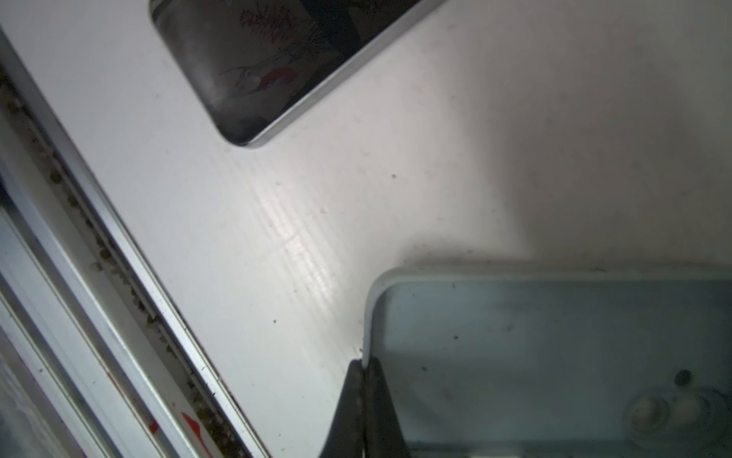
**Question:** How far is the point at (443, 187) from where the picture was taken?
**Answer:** 0.107 metres

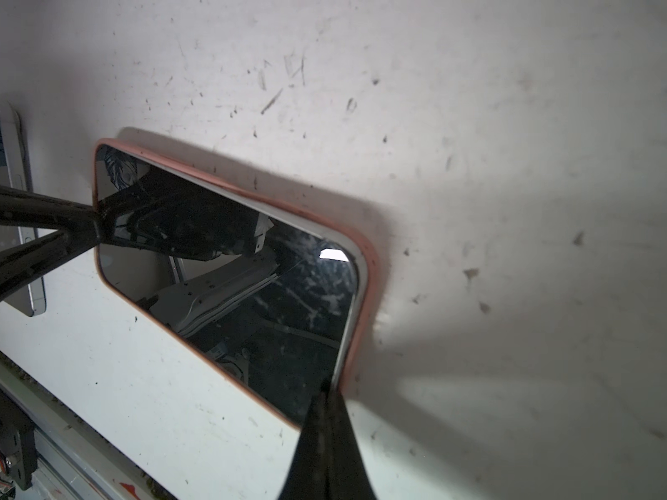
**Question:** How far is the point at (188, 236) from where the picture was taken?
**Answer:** 0.119 metres

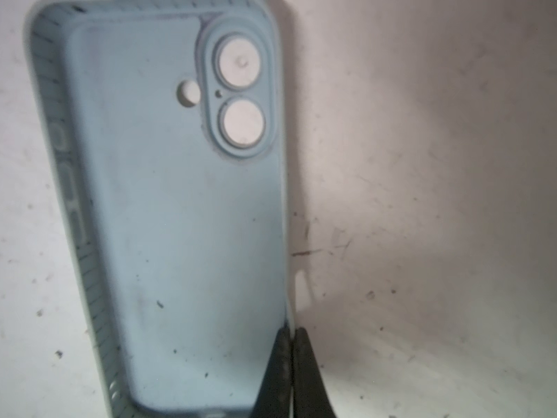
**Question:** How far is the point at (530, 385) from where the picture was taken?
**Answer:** 0.101 metres

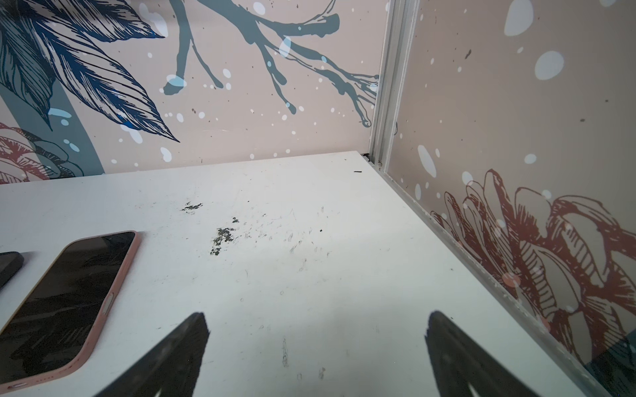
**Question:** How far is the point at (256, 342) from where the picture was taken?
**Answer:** 0.194 metres

